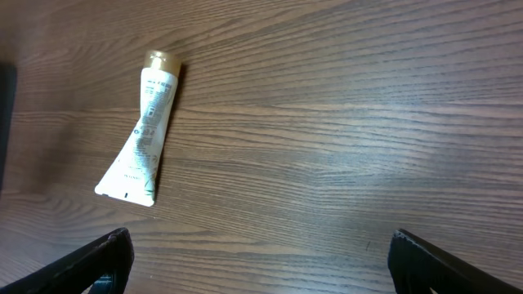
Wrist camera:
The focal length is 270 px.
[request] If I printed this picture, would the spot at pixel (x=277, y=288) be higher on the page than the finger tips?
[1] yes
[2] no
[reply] [2] no
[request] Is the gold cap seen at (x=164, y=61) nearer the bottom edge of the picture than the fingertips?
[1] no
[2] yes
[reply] [1] no
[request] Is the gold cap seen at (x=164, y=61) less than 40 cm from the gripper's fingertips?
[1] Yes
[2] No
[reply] [1] Yes
